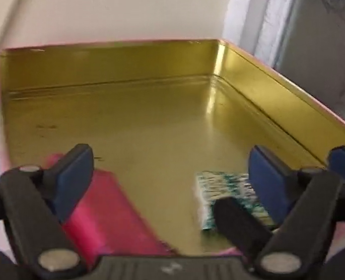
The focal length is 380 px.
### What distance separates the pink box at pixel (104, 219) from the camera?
The camera is 238 millimeters from the pink box at pixel (104, 219).

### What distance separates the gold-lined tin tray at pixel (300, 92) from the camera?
The camera is 393 millimeters from the gold-lined tin tray at pixel (300, 92).

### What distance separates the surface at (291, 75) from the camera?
The camera is 596 millimeters from the surface at (291, 75).

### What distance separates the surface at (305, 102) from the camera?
The camera is 392 millimeters from the surface at (305, 102).

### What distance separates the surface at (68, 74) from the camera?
The camera is 431 millimeters from the surface at (68, 74).

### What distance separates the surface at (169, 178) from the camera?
The camera is 353 millimeters from the surface at (169, 178).

